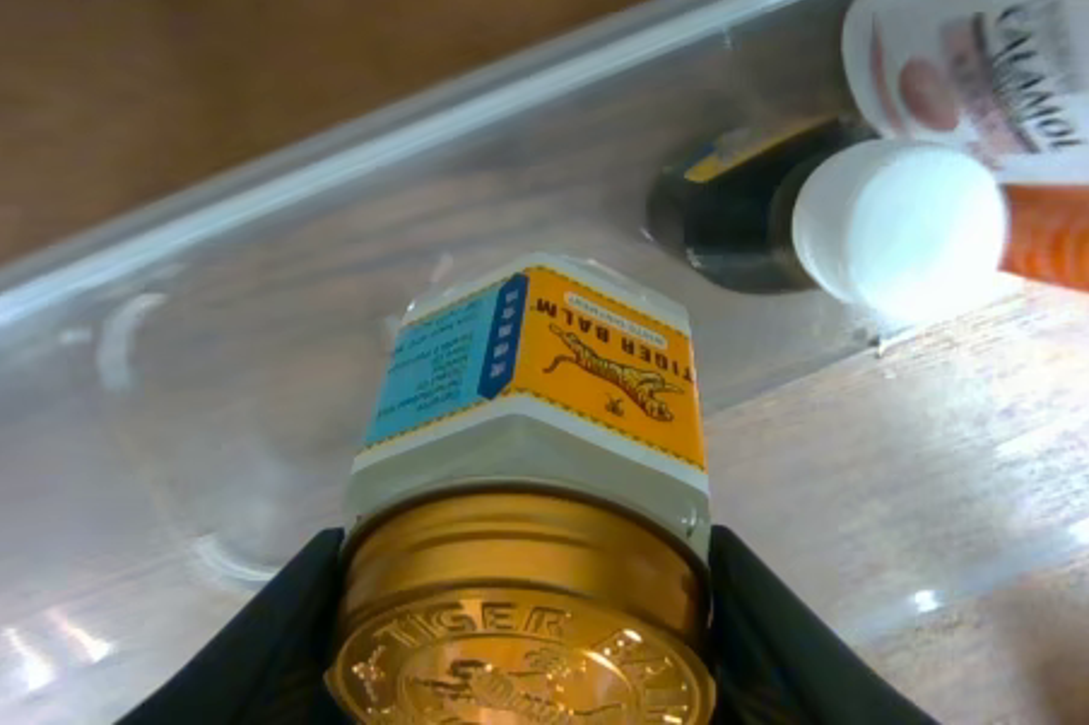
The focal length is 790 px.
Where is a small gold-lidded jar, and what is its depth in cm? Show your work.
Position in the image: (521, 617)
Edges: (343, 608), (707, 608)
Apparent size = 707 − 343 = 364 px
True size ≈ 3.4 cm
Distance = focal length × true size ÷ apparent size = 790 × 3.4 ÷ 364 = 7.4 cm
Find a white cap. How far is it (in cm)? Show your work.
Position in the image: (902, 205)
Edges: (795, 202), (1000, 254)
Apparent size = √((1000 − 795)² + (254 − 202)²) = 211 px
True size ≈ 3.5 cm
Distance = focal length × true size ÷ apparent size = 790 × 3.5 ÷ 211 = 13.1 cm
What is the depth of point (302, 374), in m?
0.245
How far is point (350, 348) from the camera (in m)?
0.244
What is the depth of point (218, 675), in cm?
6.1
